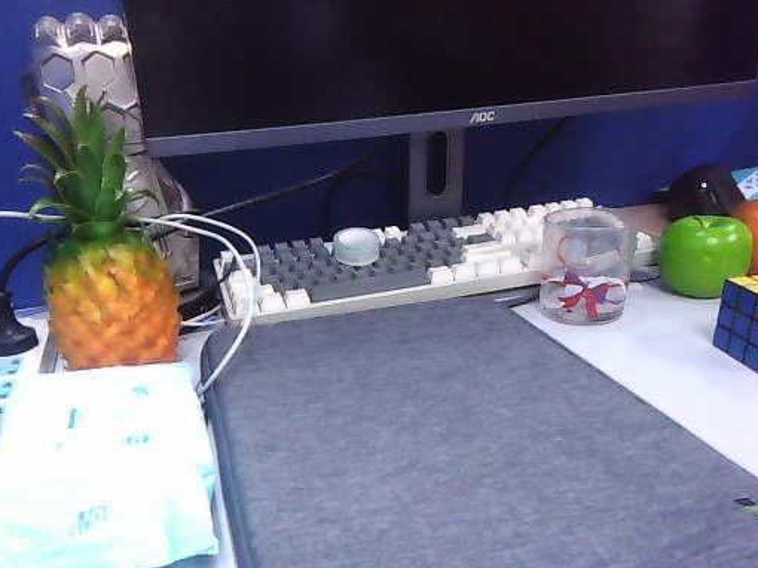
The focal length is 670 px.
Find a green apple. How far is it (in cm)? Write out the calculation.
Pixel: (705, 249)
Opposite edges: (705, 216), (705, 296)
Size in pixels = 296 − 216 = 80 px
Actual size ≈ 7.6 cm
Distance from the camera = focal length × actual size / size in pixels = 670 × 7.6 / 80 = 63.6 cm
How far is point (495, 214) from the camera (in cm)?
73.0
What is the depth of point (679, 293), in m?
0.656
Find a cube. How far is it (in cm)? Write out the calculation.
Pixel: (746, 320)
Opposite edges: (746, 277), (746, 365)
Size in pixels = 365 − 277 = 88 px
Actual size ≈ 6.8 cm
Distance from the camera = focal length × actual size / size in pixels = 670 × 6.8 / 88 = 51.8 cm
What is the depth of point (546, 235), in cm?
60.3
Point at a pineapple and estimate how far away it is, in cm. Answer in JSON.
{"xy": [106, 281], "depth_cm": 49.9}
